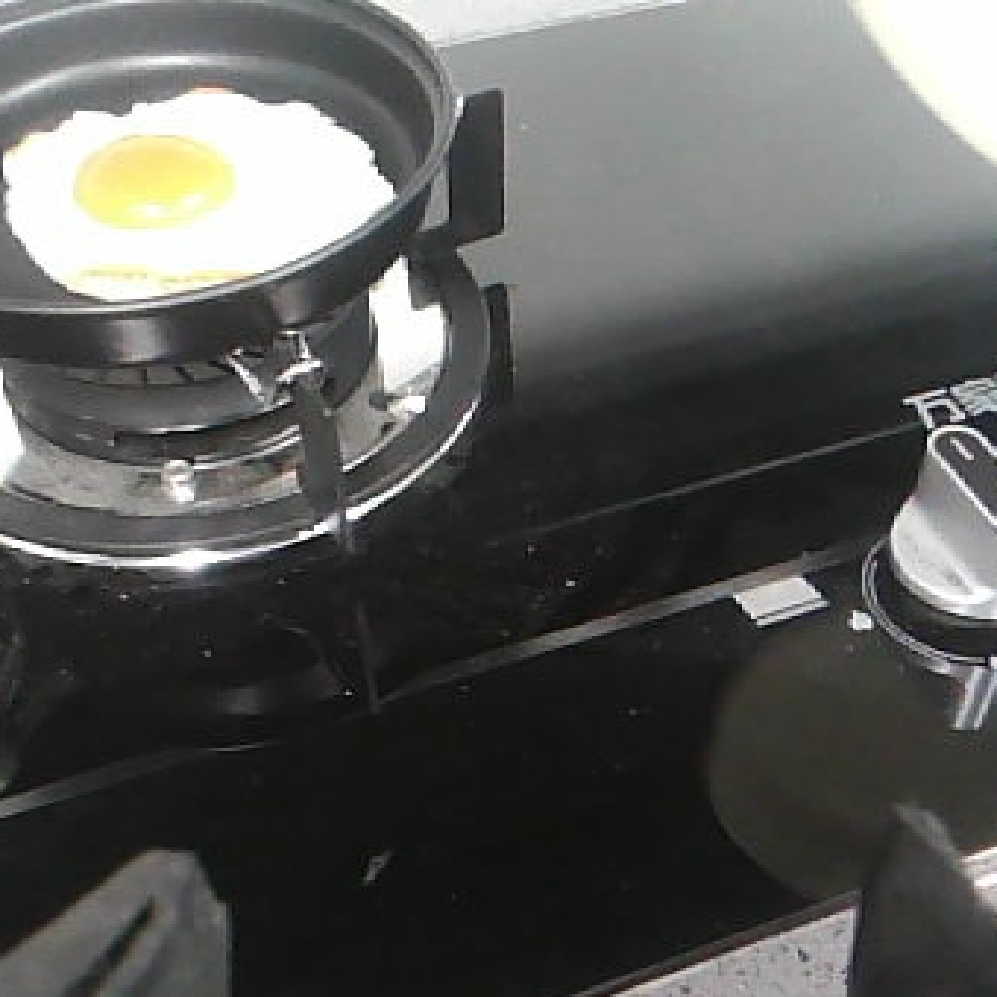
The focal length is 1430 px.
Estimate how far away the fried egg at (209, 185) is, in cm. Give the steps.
Physical span ≈ 9.7 cm
Opposite edges: (8, 226), (374, 153)
Span in the image = √((374 − 8)² + (226 − 153)²) = 373 px
Distance from the camera = focal length × physical span ÷ span in the image = 1430 × 9.7 ÷ 373 = 37.2 cm
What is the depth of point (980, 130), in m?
0.266
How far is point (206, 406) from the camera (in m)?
0.385
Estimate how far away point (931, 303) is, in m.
0.459
